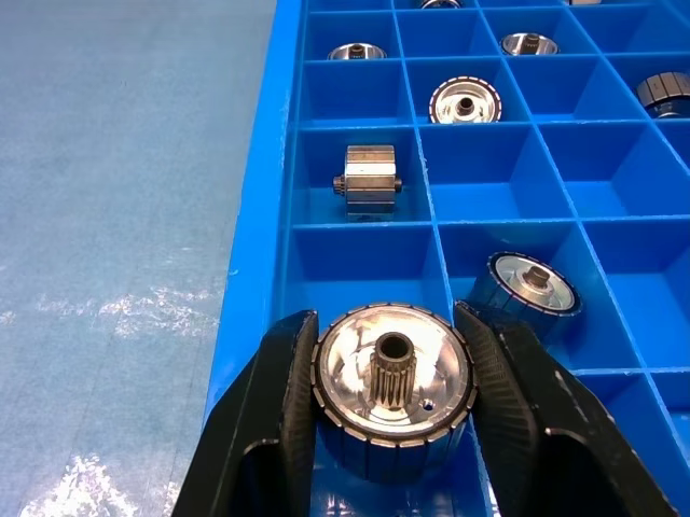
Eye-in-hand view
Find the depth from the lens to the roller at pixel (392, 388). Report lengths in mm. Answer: 88
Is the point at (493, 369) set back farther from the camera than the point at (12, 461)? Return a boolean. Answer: False
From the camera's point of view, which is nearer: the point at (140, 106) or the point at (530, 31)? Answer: point at (530, 31)
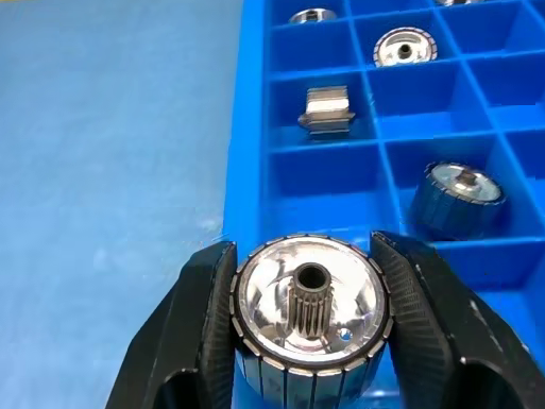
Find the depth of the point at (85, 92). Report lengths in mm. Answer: 345
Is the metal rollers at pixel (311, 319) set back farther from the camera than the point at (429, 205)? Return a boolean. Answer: False
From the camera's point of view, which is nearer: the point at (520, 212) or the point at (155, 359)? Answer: point at (155, 359)
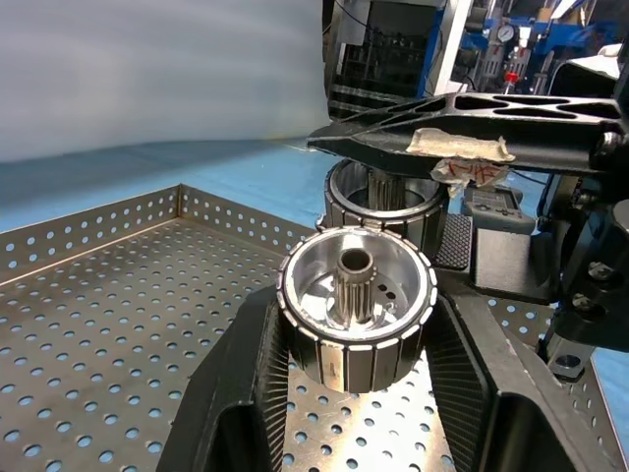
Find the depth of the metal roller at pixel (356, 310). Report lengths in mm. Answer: 83
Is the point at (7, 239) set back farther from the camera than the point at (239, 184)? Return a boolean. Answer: False
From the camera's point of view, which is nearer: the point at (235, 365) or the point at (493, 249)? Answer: point at (235, 365)
